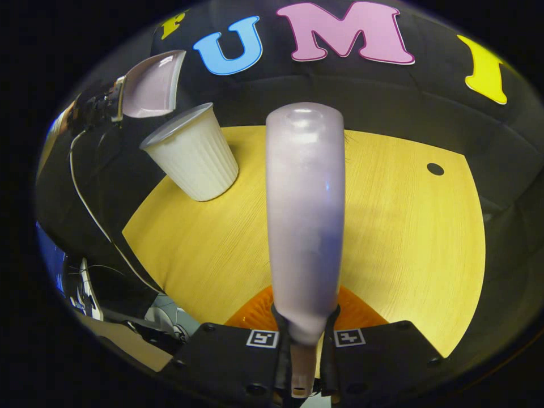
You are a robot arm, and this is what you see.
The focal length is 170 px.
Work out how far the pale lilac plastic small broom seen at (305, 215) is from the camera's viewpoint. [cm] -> It's about 7.7 cm away.
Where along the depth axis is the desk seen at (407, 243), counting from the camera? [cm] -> About 18.6 cm from the camera.
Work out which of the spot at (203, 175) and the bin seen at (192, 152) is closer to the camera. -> The bin seen at (192, 152) is closest.
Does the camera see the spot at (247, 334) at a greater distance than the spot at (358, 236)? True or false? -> False
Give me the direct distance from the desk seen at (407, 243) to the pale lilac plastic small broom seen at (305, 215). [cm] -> My estimate is 21.8 cm.
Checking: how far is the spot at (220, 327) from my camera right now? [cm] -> The camera is 6.7 cm from the spot at (220, 327).
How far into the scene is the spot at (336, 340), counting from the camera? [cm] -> Close to 5.1 cm.
